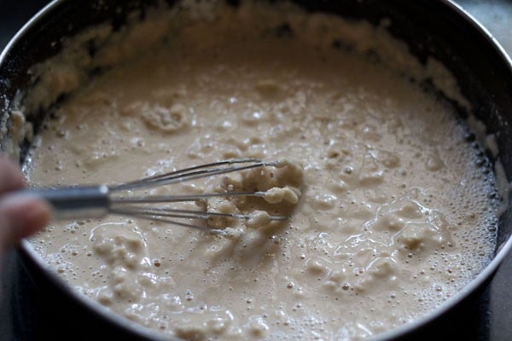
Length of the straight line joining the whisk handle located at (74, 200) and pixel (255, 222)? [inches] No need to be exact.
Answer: 7 inches.
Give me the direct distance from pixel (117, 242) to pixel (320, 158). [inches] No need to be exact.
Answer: 6 inches.
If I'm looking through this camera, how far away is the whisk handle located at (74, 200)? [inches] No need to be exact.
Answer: 20 inches.
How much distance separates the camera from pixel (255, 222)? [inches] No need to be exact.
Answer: 26 inches.
